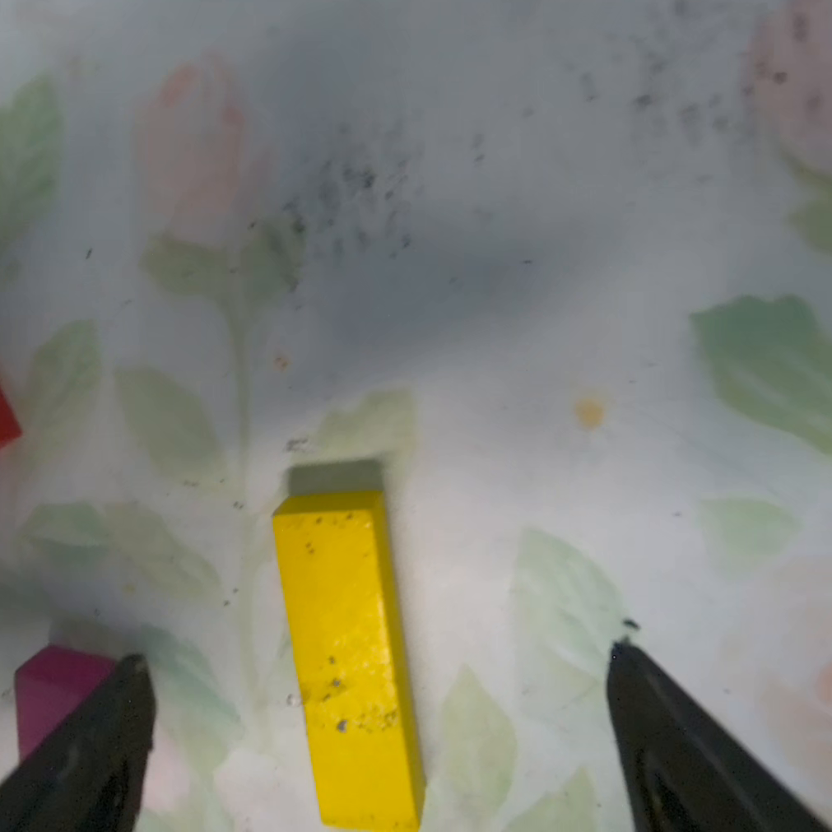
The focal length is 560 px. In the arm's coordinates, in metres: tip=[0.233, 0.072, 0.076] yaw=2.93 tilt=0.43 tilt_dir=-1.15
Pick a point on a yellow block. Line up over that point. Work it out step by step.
Yellow block: at (334, 549)
Spot straight below the gripper: (424, 511)
Error right in the image: about -0.022 m
Error up in the image: about -0.007 m
Image right, in the arm's axes = (cos(yaw), sin(yaw)) = (cos(2.93), sin(2.93)) = (-0.978, 0.210)
Image up, in the arm's axes = (-sin(yaw), cos(yaw)) = (-0.210, -0.978)
Move = error right * image right + error up * image up = -0.022 * (-0.978, 0.210) + (-0.007) * (-0.210, -0.978) = (0.023, 0.002) m
New position = tip + move = (0.233, 0.072) + (0.023, 0.002) = (0.256, 0.074) m
Distance to move = sqrt(0.023^2 + 0.002^2) = 0.023 m
Lined up to begin with (within 0.02 m)? 0.023 >= 0.02, so no
